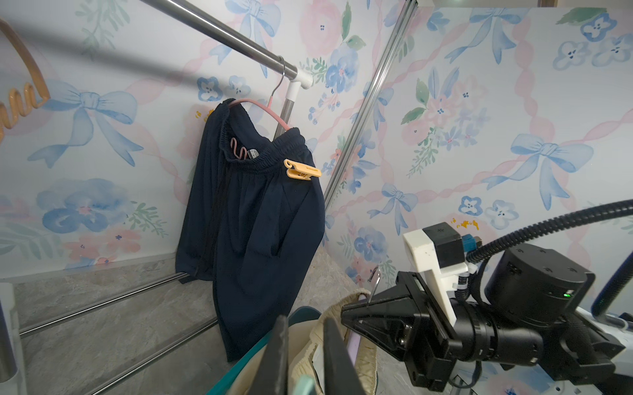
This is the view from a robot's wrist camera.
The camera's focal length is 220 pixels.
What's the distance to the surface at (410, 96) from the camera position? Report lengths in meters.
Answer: approx. 0.796 meters
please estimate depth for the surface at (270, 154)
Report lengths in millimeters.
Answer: approx. 373 millimeters
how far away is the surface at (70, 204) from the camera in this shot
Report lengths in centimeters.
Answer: approx. 47.9 centimeters
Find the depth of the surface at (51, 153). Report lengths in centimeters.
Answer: approx. 42.4 centimeters
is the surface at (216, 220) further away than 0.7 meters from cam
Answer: no
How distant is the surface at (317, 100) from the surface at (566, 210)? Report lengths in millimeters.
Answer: approx. 731 millimeters
